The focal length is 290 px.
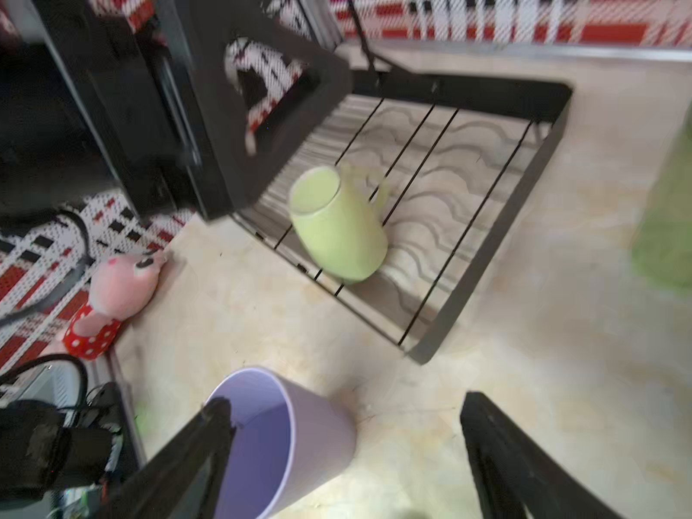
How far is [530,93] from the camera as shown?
30.7 centimetres

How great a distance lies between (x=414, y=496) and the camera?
246mm

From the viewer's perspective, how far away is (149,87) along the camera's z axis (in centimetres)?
9.1

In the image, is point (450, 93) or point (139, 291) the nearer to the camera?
point (450, 93)

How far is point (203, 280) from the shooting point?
1.570 ft

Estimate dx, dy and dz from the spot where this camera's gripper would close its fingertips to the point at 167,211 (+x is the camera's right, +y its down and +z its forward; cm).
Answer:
(-6.9, -6.7, 1.5)

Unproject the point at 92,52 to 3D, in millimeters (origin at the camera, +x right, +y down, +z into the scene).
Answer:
(-75, -57, 84)

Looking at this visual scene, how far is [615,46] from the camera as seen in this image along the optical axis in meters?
0.382

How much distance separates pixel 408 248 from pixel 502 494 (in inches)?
10.63

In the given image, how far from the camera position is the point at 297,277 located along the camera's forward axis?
399 mm

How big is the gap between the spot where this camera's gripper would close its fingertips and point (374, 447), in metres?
0.212

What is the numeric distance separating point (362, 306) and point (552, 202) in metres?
0.228

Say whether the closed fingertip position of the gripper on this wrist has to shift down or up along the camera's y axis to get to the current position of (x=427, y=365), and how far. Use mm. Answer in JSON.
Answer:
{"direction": "down", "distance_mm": 47}

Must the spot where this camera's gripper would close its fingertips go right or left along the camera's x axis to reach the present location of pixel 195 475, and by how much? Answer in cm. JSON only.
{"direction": "left", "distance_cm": 4.0}

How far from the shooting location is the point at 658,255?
0.218 meters

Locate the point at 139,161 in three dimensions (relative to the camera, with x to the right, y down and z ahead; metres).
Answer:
(-0.071, -0.031, 0.098)

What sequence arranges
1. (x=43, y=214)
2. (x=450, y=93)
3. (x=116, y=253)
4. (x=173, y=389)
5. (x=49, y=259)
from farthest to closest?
(x=116, y=253) > (x=49, y=259) > (x=173, y=389) > (x=450, y=93) > (x=43, y=214)

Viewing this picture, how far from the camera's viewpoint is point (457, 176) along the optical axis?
0.346m

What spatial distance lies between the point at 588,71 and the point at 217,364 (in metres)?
0.585

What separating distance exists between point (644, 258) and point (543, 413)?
14.1cm

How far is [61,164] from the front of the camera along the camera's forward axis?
106mm

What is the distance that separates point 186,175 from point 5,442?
0.387 metres

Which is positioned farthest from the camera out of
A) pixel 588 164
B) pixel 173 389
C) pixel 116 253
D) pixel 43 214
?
pixel 116 253

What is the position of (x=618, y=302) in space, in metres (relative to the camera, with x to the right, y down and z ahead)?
(0.232, 0.035, 0.249)

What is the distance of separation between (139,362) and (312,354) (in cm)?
31.7

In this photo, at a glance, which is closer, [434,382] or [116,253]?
[434,382]

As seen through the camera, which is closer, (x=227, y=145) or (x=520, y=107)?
(x=227, y=145)
